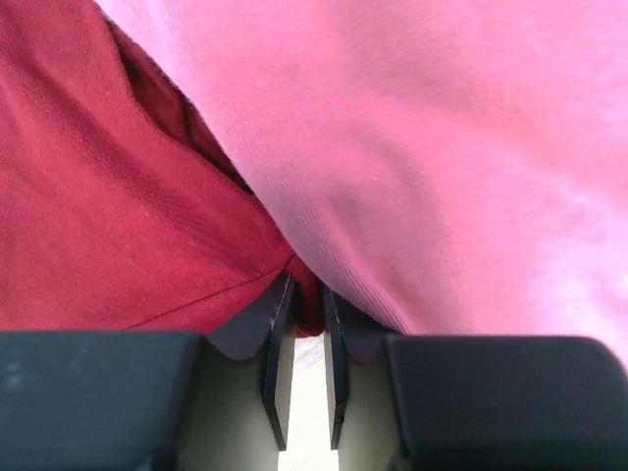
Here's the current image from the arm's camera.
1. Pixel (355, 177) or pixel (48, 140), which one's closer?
pixel (355, 177)
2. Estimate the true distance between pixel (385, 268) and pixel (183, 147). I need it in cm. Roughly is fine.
8
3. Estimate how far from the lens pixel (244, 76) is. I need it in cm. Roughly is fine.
8
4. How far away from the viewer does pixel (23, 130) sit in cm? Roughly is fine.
12
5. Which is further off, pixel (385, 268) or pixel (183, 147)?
pixel (183, 147)
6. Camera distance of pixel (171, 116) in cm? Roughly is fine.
12
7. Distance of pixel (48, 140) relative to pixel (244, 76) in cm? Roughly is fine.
8
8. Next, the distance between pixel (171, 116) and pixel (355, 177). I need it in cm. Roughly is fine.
7
